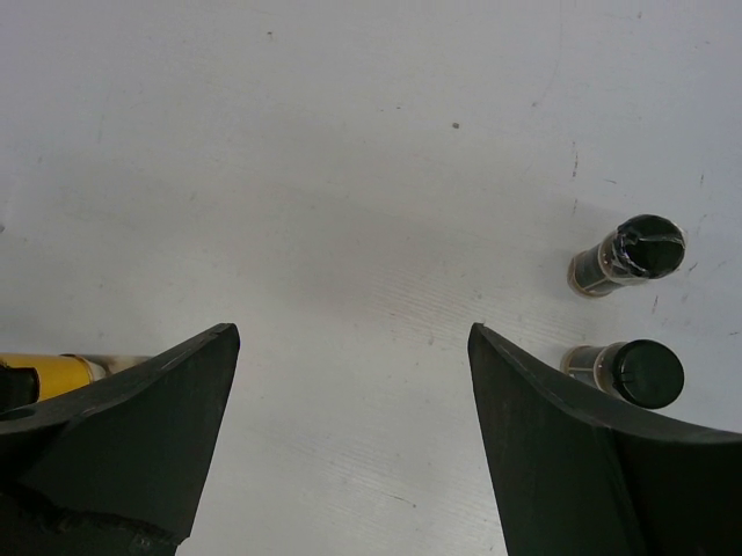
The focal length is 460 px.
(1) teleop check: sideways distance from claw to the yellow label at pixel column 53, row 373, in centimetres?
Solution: From here, 18.2 cm left.
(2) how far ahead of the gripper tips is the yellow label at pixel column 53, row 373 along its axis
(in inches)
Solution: 1.8 in forward.
